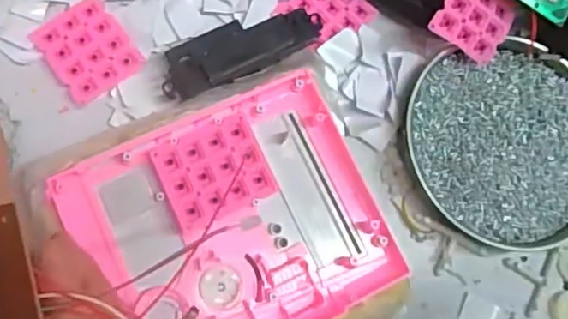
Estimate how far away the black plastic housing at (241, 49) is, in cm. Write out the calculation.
Edges: (163, 84), (320, 22)
Real size ≈ 10.7 cm
Size in pixels = √((320 - 163)² + (84 - 22)²) = 169 px
Focal length ≈ 580 px
Depth = focal length × real size / size in pixels = 580 × 10.7 / 169 = 36.7 cm
